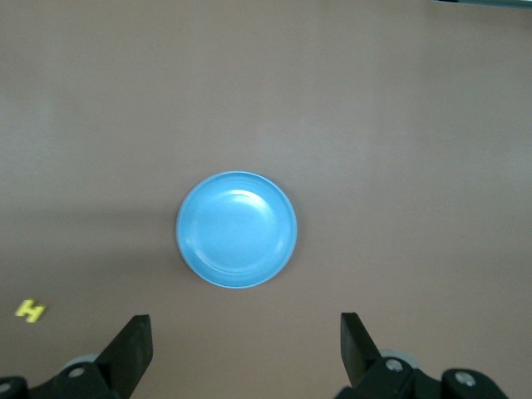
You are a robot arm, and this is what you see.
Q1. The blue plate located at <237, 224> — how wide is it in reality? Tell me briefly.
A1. Just about 20.0 cm.

